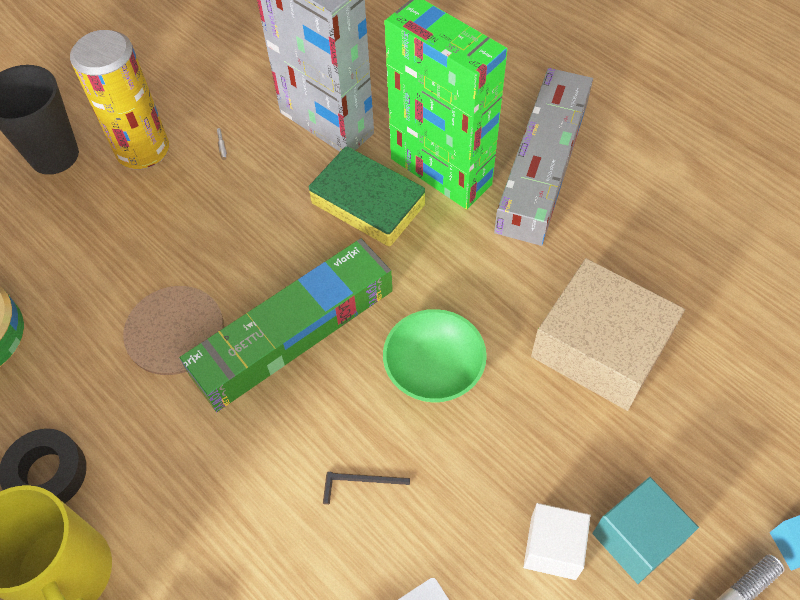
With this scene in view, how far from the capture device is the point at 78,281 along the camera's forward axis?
0.778 meters

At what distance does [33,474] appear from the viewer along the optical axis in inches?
27.07

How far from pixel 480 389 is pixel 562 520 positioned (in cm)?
13.7

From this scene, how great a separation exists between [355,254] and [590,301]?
201mm

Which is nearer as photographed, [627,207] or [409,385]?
[409,385]

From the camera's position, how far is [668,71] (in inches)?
35.09

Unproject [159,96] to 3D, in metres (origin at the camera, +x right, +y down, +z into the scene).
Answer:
(-0.247, -0.209, 0.890)

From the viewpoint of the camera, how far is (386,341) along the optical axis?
714 mm

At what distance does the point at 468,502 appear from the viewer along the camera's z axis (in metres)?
0.668

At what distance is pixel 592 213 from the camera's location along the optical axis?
0.803m

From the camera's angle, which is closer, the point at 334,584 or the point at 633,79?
the point at 334,584

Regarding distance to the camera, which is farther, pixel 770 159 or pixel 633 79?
pixel 633 79

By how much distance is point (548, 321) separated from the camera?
69.0 cm

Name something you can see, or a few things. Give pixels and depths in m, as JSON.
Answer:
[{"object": "bolt", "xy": [754, 580], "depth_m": 0.610}, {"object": "cup", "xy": [41, 128], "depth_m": 0.781}]

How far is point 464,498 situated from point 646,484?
137 millimetres

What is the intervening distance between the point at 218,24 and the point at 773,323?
0.640 meters

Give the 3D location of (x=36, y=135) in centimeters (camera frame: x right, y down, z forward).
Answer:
(-33.0, -14.9, 78.5)

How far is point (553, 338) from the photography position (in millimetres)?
683
